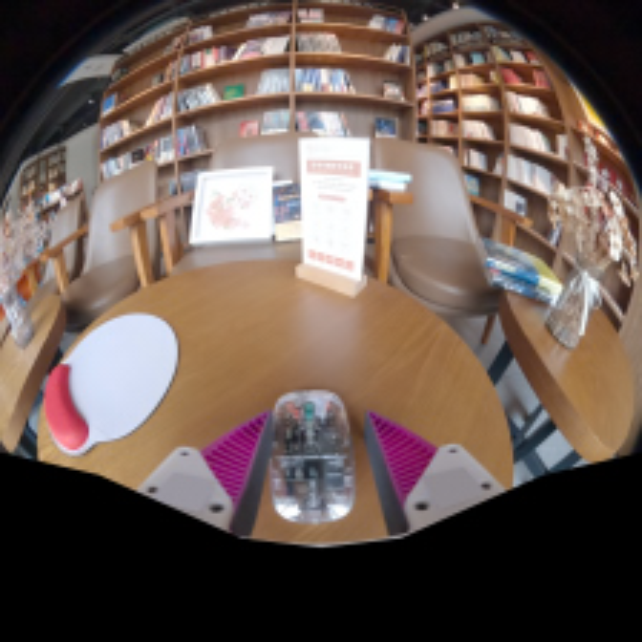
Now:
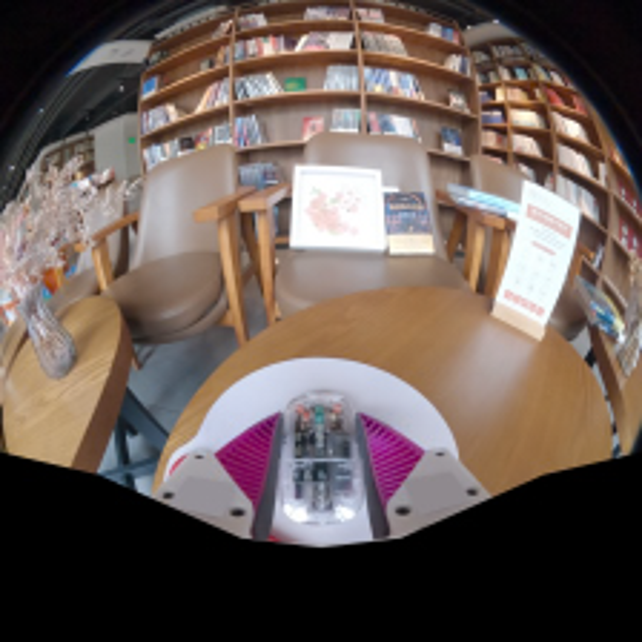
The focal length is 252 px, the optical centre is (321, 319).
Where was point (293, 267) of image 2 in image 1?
[190, 261]
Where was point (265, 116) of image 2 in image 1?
[206, 124]
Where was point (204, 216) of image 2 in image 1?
[118, 226]
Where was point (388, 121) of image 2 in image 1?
[316, 118]
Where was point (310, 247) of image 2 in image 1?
[208, 243]
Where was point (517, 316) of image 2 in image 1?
[323, 274]
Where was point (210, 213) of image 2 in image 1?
[120, 223]
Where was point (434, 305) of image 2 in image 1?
[241, 273]
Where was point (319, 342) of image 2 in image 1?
[141, 305]
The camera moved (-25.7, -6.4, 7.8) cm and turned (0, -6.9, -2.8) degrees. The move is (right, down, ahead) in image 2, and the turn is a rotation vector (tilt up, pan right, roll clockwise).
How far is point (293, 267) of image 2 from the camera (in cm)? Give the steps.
Match in image 1: (190, 261)
Lens distortion: too large to triangulate
Depth ≈ 67.3 cm
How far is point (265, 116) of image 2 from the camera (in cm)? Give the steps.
Match in image 1: (206, 124)
Lens distortion: too large to triangulate
Depth ≈ 142.6 cm
